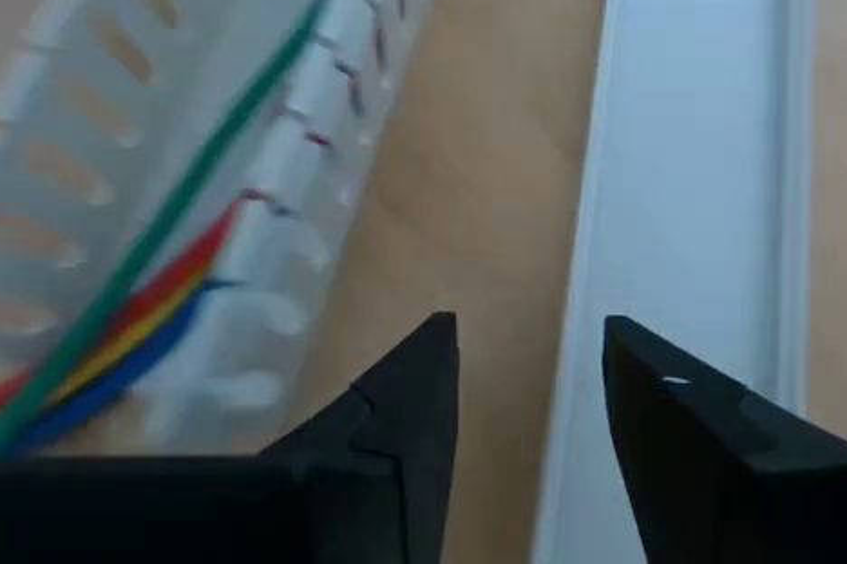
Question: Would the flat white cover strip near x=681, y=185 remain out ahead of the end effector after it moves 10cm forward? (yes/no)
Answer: no

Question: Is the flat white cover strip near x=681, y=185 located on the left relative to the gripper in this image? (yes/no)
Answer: no

